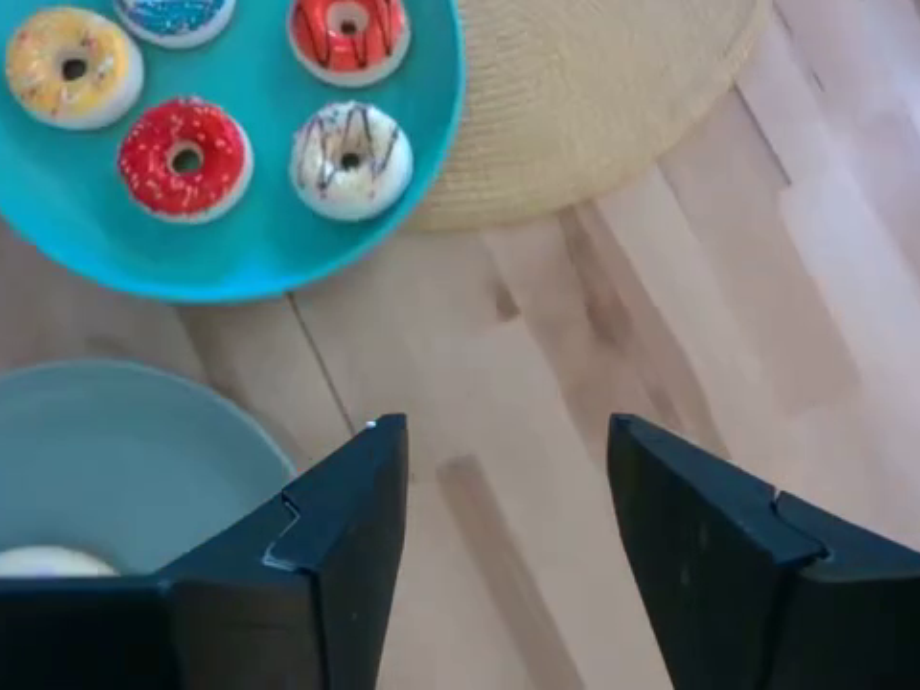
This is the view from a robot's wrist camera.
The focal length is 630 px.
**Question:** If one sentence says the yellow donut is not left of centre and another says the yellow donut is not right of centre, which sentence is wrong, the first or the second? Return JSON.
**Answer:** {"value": "the first"}

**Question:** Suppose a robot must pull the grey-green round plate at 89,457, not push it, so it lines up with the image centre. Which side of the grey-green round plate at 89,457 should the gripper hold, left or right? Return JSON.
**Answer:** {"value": "right"}

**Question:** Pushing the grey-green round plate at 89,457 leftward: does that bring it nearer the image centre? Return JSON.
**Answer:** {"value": "no"}

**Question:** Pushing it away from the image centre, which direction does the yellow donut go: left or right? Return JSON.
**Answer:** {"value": "left"}

